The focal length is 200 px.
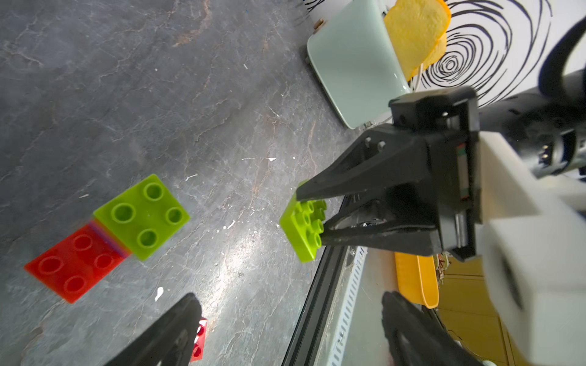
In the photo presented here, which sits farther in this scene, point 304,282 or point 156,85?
point 304,282

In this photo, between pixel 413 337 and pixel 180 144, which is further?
pixel 180 144

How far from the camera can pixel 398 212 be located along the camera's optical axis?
5.67 inches

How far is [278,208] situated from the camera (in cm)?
32.9

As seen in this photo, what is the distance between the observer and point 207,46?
29.7cm

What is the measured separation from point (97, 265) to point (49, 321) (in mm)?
72

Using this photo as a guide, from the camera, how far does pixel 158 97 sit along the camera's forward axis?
234mm

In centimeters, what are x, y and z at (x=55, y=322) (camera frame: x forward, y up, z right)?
(15.1, -9.5, -17.4)

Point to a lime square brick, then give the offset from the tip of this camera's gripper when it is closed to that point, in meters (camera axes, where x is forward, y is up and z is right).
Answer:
(143, 215), offset (0.012, 0.035, -0.078)

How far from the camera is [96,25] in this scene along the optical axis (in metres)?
0.21

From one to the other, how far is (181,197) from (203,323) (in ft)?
0.41

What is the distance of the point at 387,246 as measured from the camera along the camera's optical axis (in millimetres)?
134

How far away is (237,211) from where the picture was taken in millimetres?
275

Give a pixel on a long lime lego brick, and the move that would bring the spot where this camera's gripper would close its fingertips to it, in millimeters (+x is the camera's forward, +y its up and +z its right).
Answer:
[301,235], offset (32, 21, 6)

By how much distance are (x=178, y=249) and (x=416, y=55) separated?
0.50 metres

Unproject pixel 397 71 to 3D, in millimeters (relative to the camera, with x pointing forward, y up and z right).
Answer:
(407, 211, 212)

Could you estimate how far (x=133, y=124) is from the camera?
21.1 centimetres

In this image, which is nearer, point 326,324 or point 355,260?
point 326,324

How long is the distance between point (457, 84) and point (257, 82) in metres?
0.55
